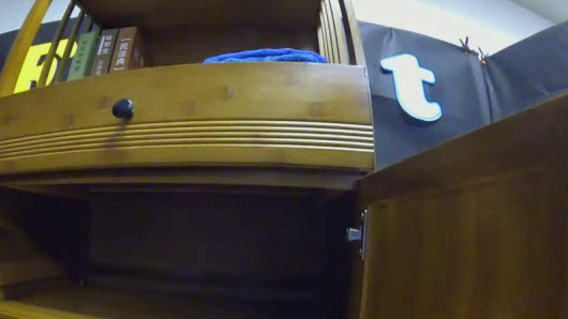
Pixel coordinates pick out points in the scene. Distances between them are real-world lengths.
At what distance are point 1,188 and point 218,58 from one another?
419mm

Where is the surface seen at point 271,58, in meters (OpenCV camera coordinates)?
(-0.013, -0.174, 0.497)

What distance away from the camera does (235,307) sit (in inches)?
21.18

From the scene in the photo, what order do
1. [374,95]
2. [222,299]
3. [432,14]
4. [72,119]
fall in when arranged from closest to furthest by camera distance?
[72,119] → [222,299] → [374,95] → [432,14]

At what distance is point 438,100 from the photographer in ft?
3.56

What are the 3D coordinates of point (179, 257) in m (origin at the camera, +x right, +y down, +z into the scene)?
(-0.224, 0.235, 0.681)

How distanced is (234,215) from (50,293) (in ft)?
1.39

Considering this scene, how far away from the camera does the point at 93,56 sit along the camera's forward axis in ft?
2.16

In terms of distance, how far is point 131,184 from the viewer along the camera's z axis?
439 mm

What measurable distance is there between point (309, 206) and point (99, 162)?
1.583ft

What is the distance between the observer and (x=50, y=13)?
100.1cm

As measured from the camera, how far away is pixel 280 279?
27.00 inches

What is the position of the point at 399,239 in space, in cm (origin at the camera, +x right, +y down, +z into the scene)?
(9.9, 7.1, 27.2)

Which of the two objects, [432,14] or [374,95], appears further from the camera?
[432,14]

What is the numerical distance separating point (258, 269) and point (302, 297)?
117mm

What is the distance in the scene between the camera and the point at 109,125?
0.38 meters

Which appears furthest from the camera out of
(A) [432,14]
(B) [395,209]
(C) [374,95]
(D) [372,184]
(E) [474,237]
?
(A) [432,14]

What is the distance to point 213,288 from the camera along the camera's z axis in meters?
0.67

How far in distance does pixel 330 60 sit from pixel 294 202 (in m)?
0.35

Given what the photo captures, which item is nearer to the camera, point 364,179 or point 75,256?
point 364,179

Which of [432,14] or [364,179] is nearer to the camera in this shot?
[364,179]

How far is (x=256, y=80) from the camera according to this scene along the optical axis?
1.306 feet

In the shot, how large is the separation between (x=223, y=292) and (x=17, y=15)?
1406mm
